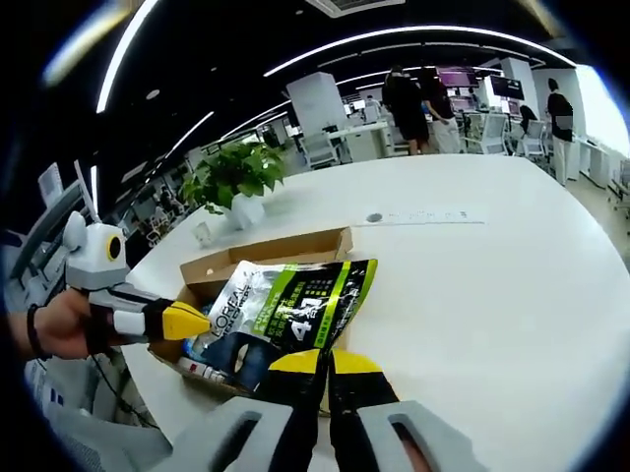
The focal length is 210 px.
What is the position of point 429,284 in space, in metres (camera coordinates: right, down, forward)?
(0.157, 0.048, 0.279)

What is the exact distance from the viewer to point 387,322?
0.256 m

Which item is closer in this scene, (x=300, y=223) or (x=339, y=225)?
(x=339, y=225)

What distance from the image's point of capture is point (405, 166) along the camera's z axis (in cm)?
74.0

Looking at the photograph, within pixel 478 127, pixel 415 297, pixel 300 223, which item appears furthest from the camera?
pixel 478 127

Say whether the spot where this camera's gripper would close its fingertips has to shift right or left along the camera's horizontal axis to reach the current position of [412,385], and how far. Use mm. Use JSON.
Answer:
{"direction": "right", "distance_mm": 85}

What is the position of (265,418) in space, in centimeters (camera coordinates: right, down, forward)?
(-1.8, 5.1, 4.7)

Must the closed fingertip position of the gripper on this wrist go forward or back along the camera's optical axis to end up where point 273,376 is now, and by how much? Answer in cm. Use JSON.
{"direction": "back", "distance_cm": 5.3}

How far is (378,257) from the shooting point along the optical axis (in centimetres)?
36.6

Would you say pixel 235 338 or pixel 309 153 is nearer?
pixel 235 338

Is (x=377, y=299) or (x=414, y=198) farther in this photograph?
(x=414, y=198)

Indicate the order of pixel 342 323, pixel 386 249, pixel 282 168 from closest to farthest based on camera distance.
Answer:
pixel 342 323, pixel 386 249, pixel 282 168

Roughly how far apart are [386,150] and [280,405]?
11.427ft

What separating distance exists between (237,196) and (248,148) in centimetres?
16.3

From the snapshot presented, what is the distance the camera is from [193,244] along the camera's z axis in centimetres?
79.9

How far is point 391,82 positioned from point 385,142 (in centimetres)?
115.6

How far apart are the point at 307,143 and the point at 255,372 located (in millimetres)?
3384

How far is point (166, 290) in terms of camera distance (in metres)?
0.538

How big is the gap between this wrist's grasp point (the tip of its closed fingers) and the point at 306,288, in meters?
0.050

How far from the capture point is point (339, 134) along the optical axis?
2.865 meters

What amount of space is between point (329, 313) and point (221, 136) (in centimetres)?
654.3

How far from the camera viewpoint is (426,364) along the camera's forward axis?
191mm

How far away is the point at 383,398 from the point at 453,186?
2.011ft

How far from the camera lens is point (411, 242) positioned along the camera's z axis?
1.210 ft

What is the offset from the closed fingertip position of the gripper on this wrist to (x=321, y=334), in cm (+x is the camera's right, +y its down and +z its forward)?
(-1.3, -0.1, 0.1)

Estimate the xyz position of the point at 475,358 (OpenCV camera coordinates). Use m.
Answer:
(0.173, 0.121, 0.168)

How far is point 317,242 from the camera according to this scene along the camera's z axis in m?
0.399
